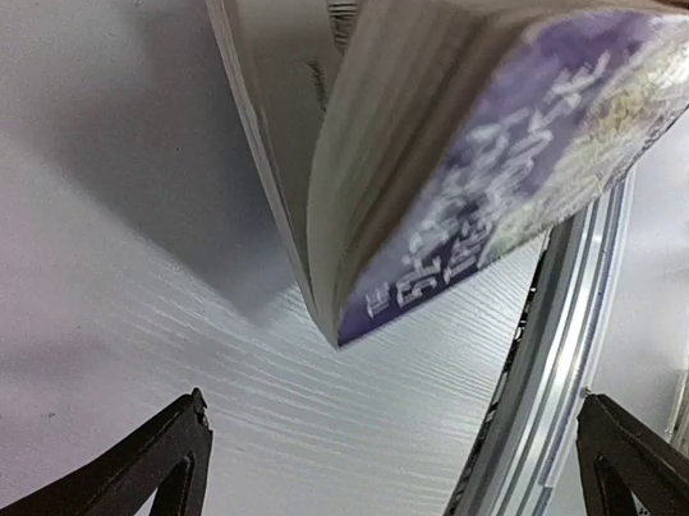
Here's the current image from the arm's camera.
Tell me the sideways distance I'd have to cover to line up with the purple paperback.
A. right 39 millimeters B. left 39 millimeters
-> A.
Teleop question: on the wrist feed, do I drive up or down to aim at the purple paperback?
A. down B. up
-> B.
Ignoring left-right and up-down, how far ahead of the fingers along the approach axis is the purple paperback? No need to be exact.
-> 19 millimeters
